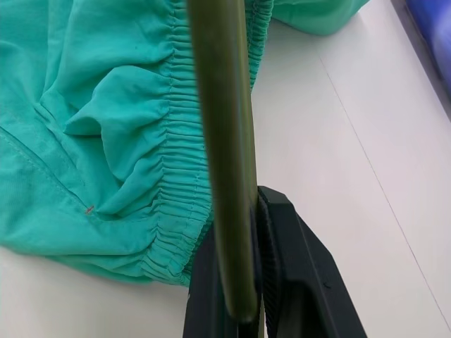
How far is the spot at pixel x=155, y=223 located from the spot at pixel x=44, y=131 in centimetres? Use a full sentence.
A string stretched from the spot at pixel x=155, y=223 to the spot at pixel x=44, y=131 would measure 6.3 centimeters.

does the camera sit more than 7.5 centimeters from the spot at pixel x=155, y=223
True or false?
True.

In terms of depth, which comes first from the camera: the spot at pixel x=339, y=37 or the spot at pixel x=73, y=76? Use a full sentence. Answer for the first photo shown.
Out of the spot at pixel x=339, y=37 and the spot at pixel x=73, y=76, closest to the camera is the spot at pixel x=73, y=76.

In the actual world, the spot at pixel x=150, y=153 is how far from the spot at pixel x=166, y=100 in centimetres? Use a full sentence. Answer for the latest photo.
Measured point to point, the spot at pixel x=150, y=153 and the spot at pixel x=166, y=100 are 2.1 centimeters apart.

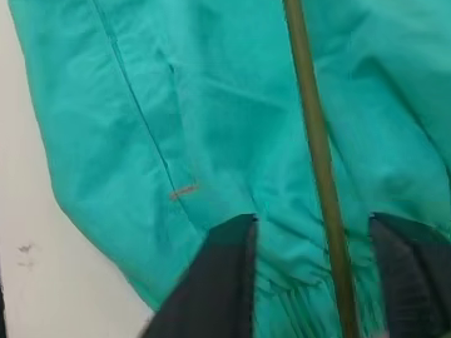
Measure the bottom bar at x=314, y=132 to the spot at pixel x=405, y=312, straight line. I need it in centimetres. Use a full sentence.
Going straight from the bottom bar at x=314, y=132 to the spot at pixel x=405, y=312 covers 6.5 centimeters.

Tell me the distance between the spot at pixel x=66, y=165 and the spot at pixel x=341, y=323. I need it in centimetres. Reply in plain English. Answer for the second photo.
Straight-line distance, the spot at pixel x=66, y=165 to the spot at pixel x=341, y=323: 8.8 centimeters.

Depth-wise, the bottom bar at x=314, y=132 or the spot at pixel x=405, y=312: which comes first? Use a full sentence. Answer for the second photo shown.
Between the bottom bar at x=314, y=132 and the spot at pixel x=405, y=312, the lens is nearest to the spot at pixel x=405, y=312.

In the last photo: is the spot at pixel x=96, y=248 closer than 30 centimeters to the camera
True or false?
True.

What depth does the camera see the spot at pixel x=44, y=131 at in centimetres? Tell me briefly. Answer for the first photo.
The depth of the spot at pixel x=44, y=131 is 11.7 centimeters.

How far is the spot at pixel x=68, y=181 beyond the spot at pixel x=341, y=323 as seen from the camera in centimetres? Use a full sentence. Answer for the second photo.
Compared with the spot at pixel x=341, y=323, the spot at pixel x=68, y=181 is farther from the lens by 3.0 centimeters.

